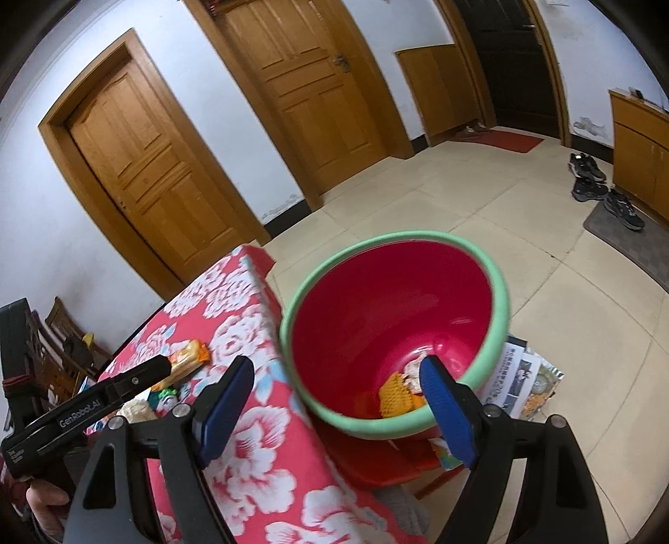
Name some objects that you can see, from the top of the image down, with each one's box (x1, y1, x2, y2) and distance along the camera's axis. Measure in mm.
- black shoe: [454, 126, 481, 141]; 1740 mm
- red doormat: [461, 130, 543, 154]; 1430 mm
- red plastic bucket: [281, 231, 509, 439]; 392 mm
- orange snack package: [151, 340, 211, 391]; 259 mm
- orange snack package: [411, 393, 427, 409]; 374 mm
- red plastic stool: [311, 415, 463, 499]; 220 mm

